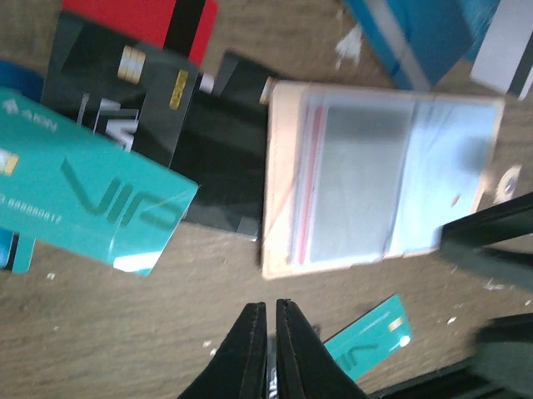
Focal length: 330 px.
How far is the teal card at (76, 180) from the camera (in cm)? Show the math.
Real size ≈ 5.4 cm
Opposite edges: (46, 242), (100, 135)
Apparent size = √((100 − 46)² + (242 − 135)²) = 120 px
Distance from the camera = focal length × real size / apparent size = 330 × 5.4 / 120 = 14.9 cm
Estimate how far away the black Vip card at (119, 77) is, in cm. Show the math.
Real size ≈ 4.1 cm
Opposite edges: (98, 132), (134, 40)
Apparent size = √((134 − 98)² + (132 − 40)²) = 99 px
Distance from the camera = focal length × real size / apparent size = 330 × 4.1 / 99 = 13.7 cm
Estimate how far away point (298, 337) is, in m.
0.07
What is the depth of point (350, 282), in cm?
21.7
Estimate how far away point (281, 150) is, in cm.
16.2
